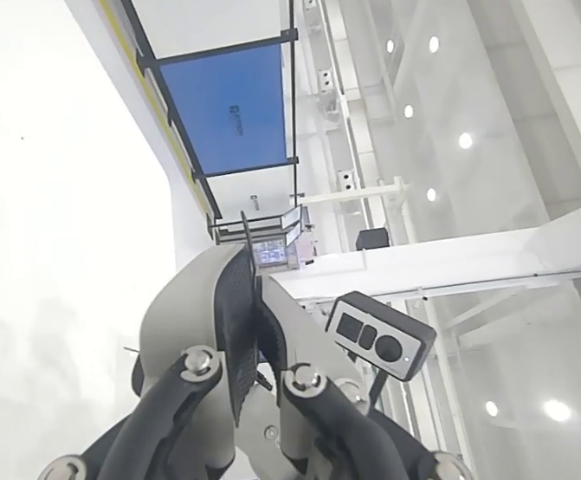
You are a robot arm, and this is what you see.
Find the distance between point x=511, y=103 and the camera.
About 3.9 meters
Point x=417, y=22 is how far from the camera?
About 4.9 meters
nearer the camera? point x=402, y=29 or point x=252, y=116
Point x=252, y=116
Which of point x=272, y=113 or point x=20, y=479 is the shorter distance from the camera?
Point x=20, y=479
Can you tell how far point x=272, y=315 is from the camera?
About 0.1 meters
